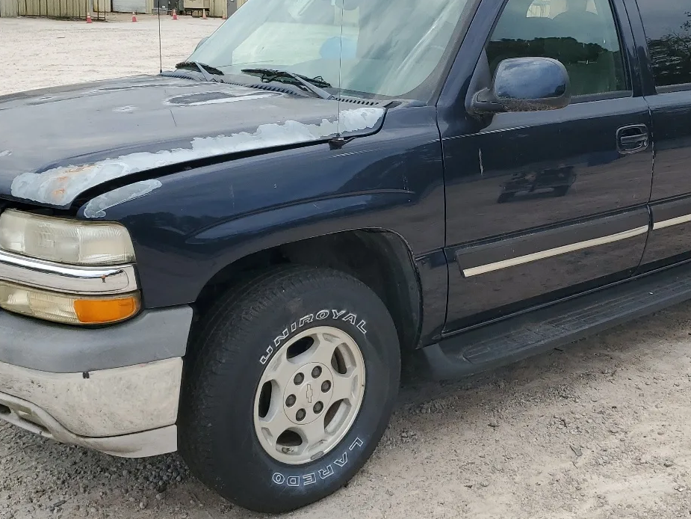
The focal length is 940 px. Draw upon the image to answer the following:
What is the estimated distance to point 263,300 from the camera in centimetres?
313

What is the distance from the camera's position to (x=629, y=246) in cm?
438

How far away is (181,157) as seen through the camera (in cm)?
300

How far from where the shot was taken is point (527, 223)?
387cm

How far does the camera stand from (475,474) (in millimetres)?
3673

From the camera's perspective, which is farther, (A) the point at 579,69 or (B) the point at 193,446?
(A) the point at 579,69

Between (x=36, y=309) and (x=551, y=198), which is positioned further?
(x=551, y=198)

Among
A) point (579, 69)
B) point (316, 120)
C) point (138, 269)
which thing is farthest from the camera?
point (579, 69)

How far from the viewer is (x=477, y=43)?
12.2 ft

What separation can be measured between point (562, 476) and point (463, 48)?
5.65 ft

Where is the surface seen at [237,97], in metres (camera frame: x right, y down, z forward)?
(-0.43, -0.64, 3.77)

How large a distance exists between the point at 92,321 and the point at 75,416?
0.29 metres

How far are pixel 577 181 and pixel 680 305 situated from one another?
7.28ft

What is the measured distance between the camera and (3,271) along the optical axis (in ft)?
9.85

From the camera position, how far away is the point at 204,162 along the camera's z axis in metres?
3.03

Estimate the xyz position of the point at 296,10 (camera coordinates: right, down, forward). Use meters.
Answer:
(-0.23, -1.18, 4.50)

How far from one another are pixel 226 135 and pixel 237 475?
1.12 m

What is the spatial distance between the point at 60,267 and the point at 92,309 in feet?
0.51

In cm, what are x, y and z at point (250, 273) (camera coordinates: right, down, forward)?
(-32, 5, 327)

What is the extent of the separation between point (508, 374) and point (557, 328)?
0.66 meters

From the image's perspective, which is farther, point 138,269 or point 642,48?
point 642,48

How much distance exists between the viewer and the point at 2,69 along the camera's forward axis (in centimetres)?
1877

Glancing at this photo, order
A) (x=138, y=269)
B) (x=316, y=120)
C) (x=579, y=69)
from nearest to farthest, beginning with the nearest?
(x=138, y=269)
(x=316, y=120)
(x=579, y=69)
